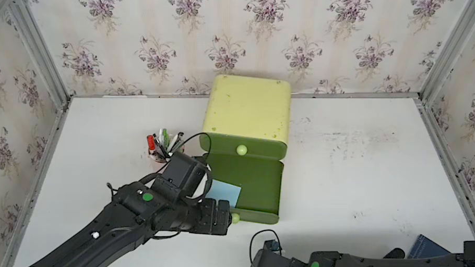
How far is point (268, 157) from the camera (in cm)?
87.8
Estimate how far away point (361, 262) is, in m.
0.56
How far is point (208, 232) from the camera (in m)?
0.70
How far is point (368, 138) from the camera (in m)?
1.13
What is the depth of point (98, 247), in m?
0.49
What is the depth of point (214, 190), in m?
0.93
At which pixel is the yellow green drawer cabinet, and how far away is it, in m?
(246, 118), 0.890 m
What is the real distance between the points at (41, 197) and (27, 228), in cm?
8.6
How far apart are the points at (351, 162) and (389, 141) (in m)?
0.15
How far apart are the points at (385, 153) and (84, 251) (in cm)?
88.9
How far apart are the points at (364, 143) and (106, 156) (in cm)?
74.4
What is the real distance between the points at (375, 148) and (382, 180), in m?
0.12
